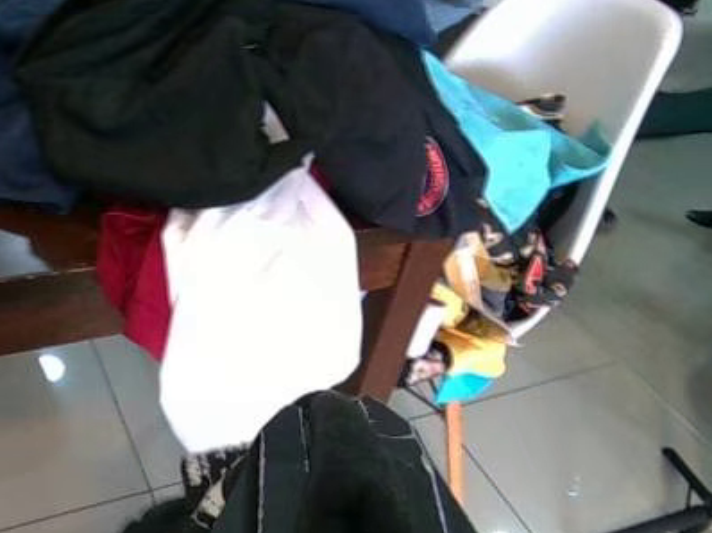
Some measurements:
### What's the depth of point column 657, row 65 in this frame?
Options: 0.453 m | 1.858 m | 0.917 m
0.917 m

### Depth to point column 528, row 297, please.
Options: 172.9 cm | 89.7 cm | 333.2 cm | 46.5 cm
89.7 cm

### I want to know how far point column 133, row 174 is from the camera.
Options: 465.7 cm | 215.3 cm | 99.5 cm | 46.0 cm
46.0 cm

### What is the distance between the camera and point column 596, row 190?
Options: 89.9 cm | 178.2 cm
89.9 cm

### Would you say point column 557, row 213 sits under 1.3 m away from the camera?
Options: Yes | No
Yes

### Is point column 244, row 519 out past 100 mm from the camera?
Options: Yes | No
No

